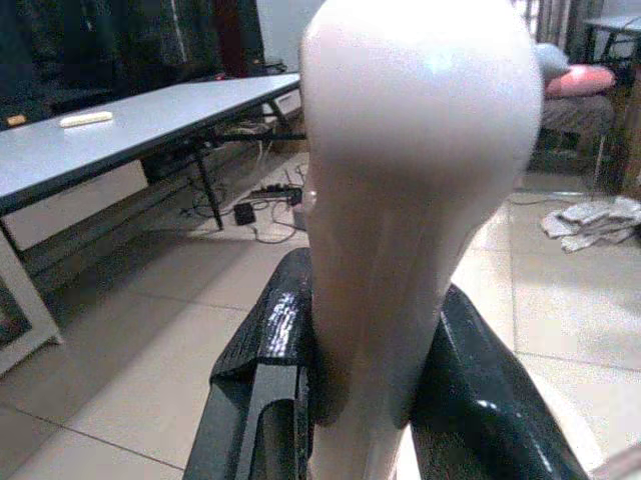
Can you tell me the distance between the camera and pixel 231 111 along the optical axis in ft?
3.141

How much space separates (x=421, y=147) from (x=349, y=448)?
57 mm

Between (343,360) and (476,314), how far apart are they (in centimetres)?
2.7

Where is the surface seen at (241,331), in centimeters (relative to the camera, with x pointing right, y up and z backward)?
(-1.4, -1.6, -7.1)

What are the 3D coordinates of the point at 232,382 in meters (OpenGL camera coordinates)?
(-0.014, -0.022, -0.064)

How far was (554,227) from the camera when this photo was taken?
142.9 centimetres

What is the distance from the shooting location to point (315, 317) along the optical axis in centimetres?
6.4

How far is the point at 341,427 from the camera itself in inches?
2.89

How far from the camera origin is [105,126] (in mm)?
949

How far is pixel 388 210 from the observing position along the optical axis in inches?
2.39

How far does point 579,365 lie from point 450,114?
42.99 inches

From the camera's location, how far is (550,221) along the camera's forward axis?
1.463 meters

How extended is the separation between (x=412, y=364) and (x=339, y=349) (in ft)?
0.038

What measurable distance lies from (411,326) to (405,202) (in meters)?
0.018

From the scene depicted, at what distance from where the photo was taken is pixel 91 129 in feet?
3.102

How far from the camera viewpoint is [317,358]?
2.62 inches

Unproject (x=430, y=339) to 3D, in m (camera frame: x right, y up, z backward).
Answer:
(0.017, -0.015, -0.063)
